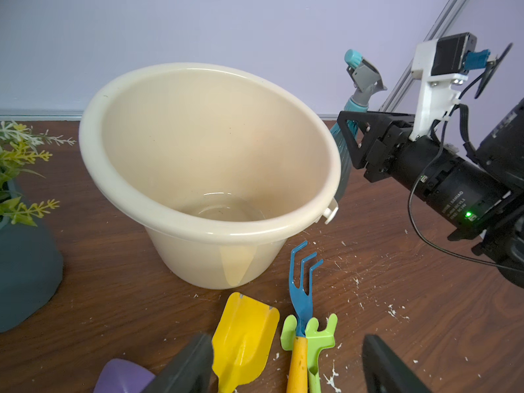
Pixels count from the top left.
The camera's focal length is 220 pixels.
Measured along the approach axis, the fingertips are short of the cream plastic bucket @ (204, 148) by 242 millimetres.
Aligning the TCP with the cream plastic bucket requires a shift to the left.
